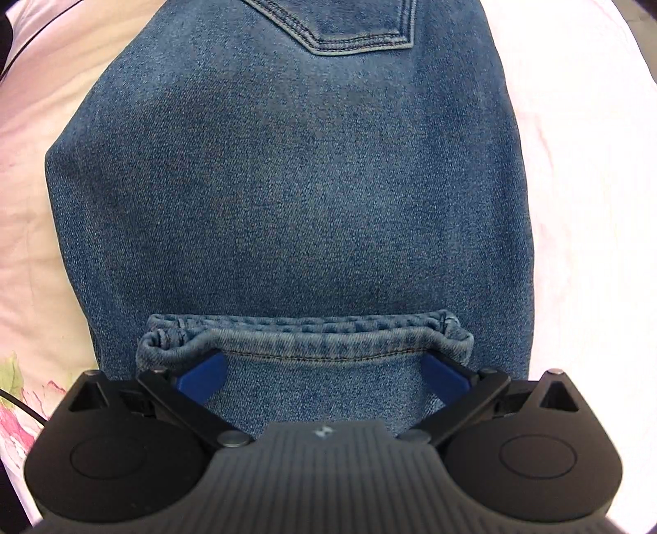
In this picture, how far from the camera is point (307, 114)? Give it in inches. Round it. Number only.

5

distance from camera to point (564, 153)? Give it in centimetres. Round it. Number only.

15

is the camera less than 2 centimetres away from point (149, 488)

no

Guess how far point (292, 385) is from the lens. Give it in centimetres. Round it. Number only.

12

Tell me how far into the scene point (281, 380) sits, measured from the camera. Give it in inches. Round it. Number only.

5

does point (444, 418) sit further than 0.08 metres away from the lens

no

